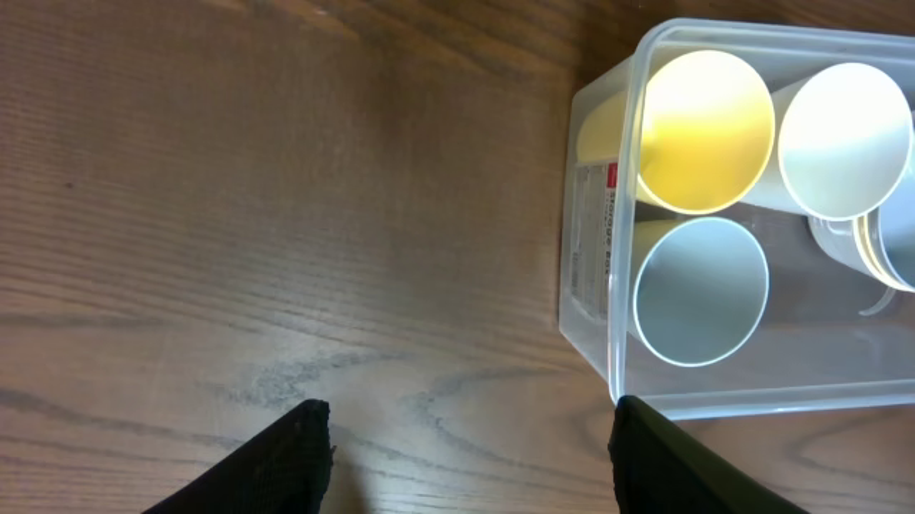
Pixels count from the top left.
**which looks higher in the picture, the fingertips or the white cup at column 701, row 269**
The white cup at column 701, row 269.

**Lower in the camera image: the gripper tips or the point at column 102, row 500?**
The point at column 102, row 500.

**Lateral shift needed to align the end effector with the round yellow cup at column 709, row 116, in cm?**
13.5cm right.

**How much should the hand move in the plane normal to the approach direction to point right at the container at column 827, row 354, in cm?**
29.0cm right and 15.7cm down.

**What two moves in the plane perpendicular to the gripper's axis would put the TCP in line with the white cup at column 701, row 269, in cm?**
14.0cm right and 5.3cm down.

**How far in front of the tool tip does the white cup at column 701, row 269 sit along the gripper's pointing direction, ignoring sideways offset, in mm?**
170mm.

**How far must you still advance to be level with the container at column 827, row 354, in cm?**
22.4cm.

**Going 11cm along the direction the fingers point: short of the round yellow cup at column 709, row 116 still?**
Yes.

